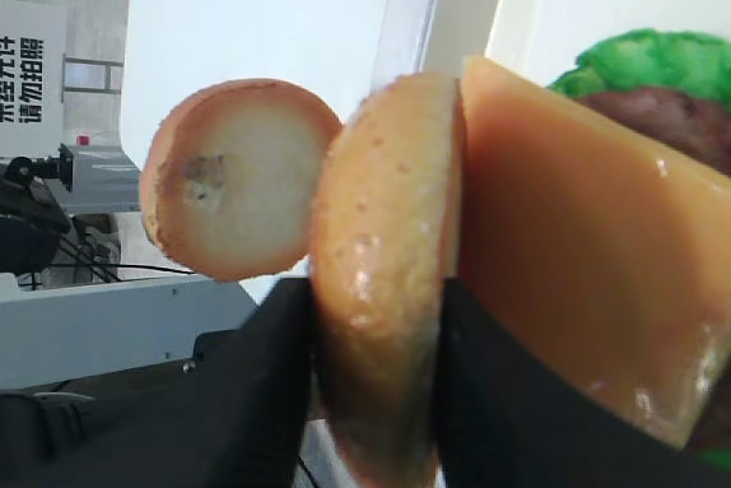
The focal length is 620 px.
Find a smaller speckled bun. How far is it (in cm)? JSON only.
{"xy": [385, 223], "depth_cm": 10.1}
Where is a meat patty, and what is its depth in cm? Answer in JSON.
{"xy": [695, 128], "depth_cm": 13.5}
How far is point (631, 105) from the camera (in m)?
0.14
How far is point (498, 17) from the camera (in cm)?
23.9
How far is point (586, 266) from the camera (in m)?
0.13
